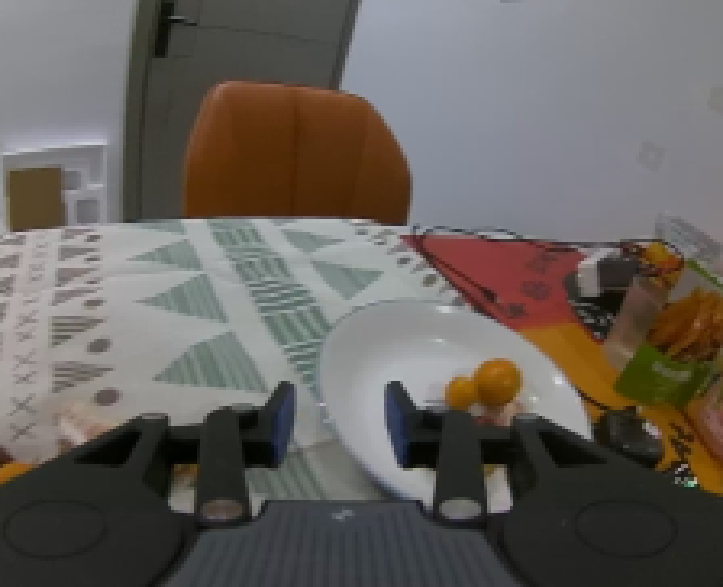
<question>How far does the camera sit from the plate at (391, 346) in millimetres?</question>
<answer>It's 306 millimetres away.</answer>
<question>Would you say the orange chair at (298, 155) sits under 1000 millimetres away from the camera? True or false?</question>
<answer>True.</answer>
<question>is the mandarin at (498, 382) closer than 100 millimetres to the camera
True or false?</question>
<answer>False.</answer>
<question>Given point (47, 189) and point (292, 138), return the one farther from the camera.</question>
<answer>Farther: point (47, 189)</answer>
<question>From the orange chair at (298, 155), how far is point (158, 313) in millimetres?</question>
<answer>roughly 519 millimetres</answer>
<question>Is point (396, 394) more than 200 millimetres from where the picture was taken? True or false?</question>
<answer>False.</answer>
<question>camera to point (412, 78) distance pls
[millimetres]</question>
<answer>Its depth is about 1170 millimetres.</answer>
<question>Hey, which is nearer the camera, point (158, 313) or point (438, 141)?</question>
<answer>Going with point (158, 313).</answer>
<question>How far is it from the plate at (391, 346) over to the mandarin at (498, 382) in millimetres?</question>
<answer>Roughly 85 millimetres.</answer>
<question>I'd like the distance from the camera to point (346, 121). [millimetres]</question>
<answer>Roughly 744 millimetres.</answer>
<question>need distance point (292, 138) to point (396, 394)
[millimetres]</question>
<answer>Around 675 millimetres.</answer>
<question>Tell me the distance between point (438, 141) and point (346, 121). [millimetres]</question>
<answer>Roughly 463 millimetres in a straight line.</answer>
